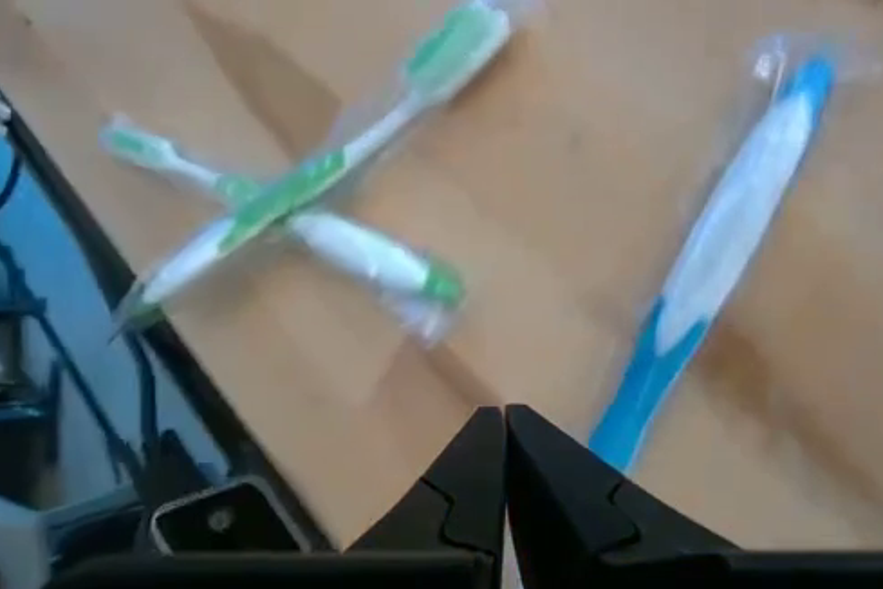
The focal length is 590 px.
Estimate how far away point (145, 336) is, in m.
0.27
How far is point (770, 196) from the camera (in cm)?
12.6
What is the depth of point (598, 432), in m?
0.15
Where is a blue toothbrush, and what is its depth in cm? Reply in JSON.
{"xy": [715, 253], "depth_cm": 13.2}
